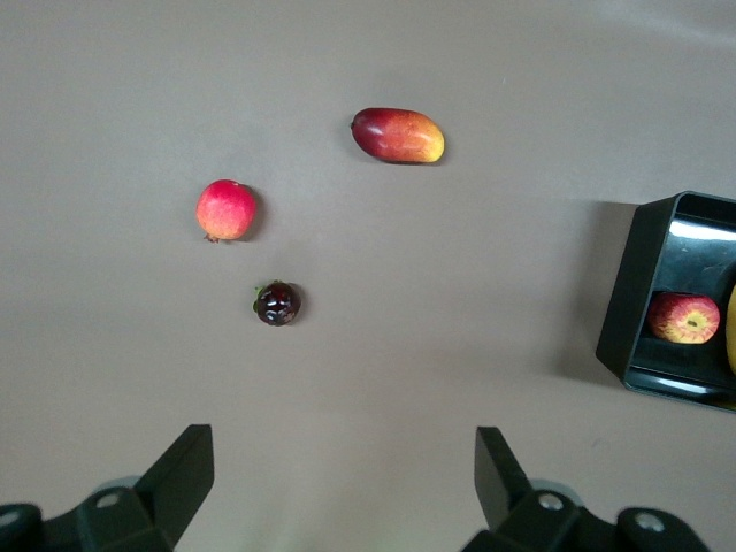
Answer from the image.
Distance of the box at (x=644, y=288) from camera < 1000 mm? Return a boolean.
true
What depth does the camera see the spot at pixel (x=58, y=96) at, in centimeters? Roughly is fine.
63 cm
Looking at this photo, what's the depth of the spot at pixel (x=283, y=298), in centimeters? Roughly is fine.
61 cm
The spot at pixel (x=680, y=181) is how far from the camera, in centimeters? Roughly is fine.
60 cm
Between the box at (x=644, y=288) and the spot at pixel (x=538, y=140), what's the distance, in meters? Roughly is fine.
0.23 m
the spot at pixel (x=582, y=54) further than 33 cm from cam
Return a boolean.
true
